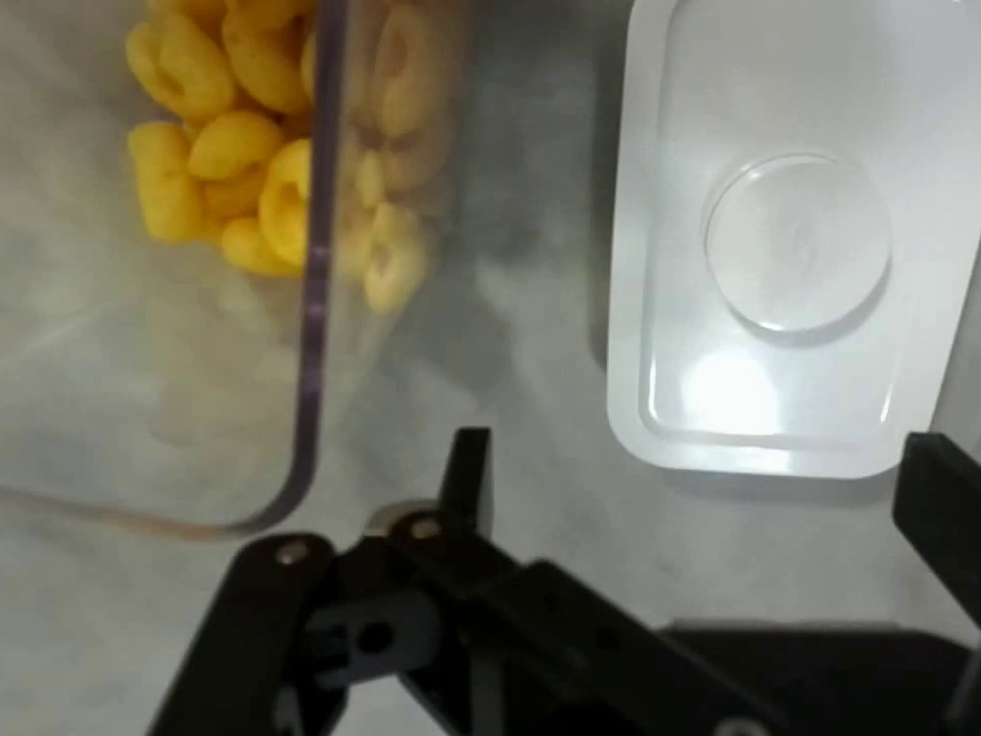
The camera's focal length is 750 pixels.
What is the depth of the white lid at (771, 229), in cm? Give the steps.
Physical size ≈ 12.0 cm
Edge pixels: (615, 221), (978, 241)
Size in the image = √((978 - 615)² + (241 - 221)²) = 364 px
Distance from the camera = focal length · physical size / size in the image = 750 · 12.0 / 364 = 24.7 cm
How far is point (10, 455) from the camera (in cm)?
31.8
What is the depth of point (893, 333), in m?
0.265
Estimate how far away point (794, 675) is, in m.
0.088
